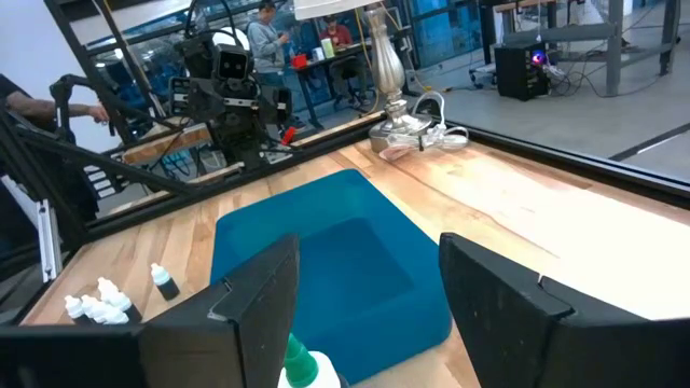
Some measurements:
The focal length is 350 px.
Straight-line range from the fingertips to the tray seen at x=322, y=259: 30.5cm.
